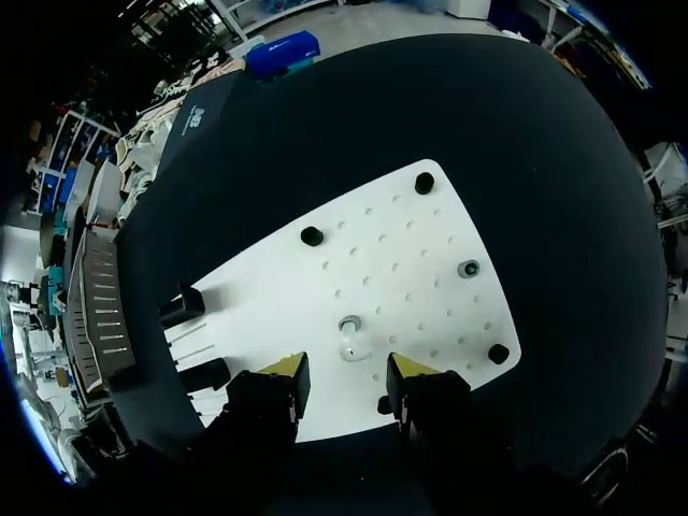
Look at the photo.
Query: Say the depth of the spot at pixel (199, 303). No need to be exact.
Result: 15 cm
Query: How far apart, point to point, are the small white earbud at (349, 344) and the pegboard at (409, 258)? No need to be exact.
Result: 7 cm
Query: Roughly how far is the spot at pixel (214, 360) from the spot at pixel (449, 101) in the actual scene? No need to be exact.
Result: 30 cm
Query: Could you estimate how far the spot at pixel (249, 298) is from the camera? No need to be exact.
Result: 16 cm
